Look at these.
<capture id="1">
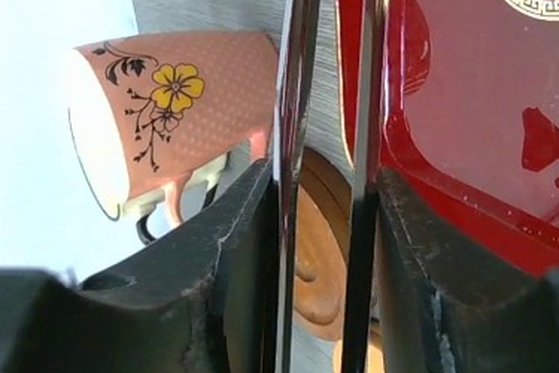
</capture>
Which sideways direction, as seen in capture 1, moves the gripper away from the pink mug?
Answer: Right
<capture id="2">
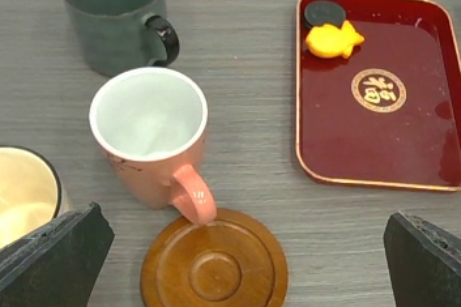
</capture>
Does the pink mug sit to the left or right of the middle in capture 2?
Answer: Left
